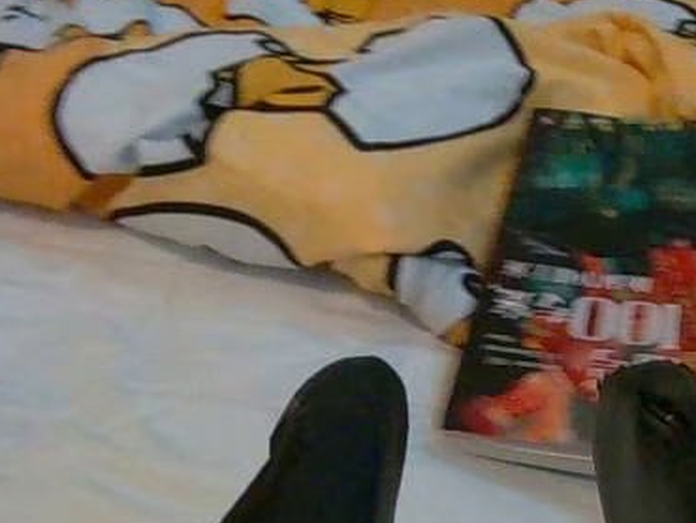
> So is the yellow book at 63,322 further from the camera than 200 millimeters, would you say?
No yellow book visible.
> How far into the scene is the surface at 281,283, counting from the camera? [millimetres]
382
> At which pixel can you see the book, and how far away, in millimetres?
657,290, 312 millimeters
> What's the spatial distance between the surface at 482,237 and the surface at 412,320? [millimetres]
51
